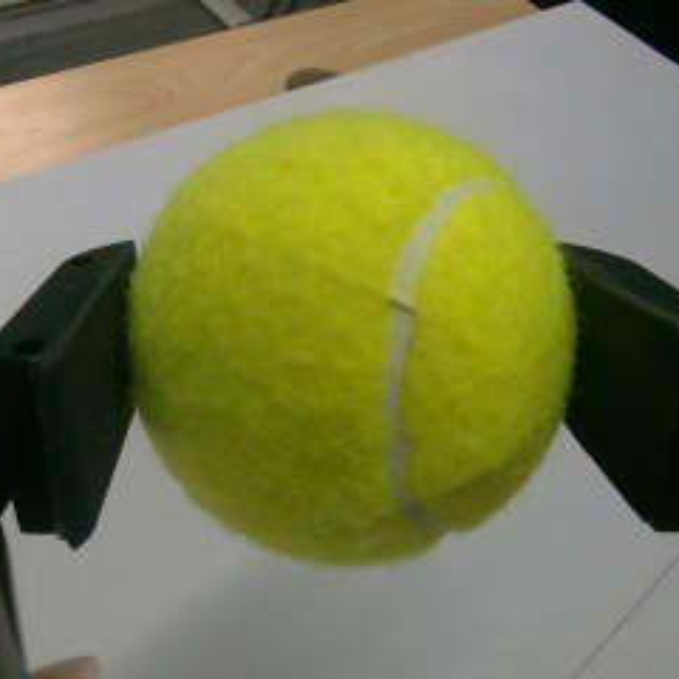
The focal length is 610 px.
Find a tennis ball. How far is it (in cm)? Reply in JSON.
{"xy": [349, 332], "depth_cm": 7.7}
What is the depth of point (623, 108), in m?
0.412
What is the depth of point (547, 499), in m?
0.230
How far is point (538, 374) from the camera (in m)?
0.085
